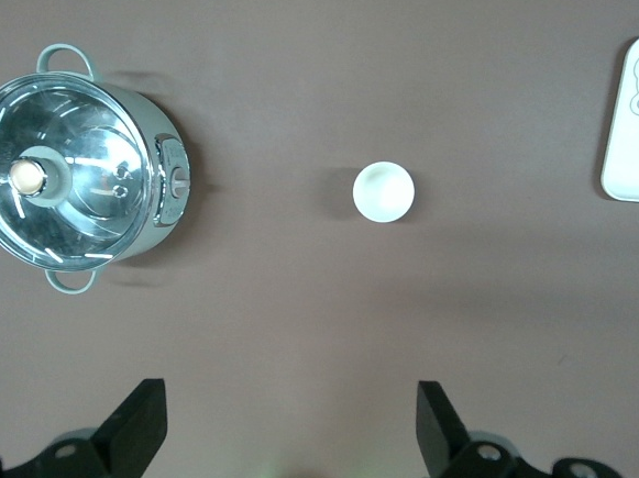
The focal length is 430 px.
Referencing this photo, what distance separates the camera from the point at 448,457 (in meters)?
0.114

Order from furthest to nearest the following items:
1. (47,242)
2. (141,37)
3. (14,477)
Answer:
(141,37)
(47,242)
(14,477)

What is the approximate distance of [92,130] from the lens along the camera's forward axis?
23.25 inches

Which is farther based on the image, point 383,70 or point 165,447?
point 165,447

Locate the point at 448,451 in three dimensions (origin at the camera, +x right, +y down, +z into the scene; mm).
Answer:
(35, 57, 114)

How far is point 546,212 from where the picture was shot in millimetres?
613

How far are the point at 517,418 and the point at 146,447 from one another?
2.238 ft

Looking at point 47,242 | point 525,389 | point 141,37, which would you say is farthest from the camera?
point 525,389

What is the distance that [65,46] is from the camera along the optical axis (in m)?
0.506

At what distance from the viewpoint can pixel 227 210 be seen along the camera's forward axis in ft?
2.122

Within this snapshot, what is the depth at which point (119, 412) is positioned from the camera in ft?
0.416

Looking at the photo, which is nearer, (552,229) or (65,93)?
(65,93)

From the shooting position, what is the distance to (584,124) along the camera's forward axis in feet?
1.938

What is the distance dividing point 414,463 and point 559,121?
57.1 centimetres

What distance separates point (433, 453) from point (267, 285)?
54.5cm

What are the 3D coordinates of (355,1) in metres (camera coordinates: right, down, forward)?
(0.050, -0.327, 0.586)

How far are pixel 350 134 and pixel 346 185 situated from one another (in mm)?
73

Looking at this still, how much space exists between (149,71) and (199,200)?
0.200 metres

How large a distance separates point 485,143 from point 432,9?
197 mm

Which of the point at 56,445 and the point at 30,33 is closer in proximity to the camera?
the point at 56,445

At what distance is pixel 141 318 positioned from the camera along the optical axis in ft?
2.249

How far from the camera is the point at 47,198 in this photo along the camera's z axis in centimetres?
48.5

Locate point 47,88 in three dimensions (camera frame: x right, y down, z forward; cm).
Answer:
(-32.4, -18.0, 50.5)
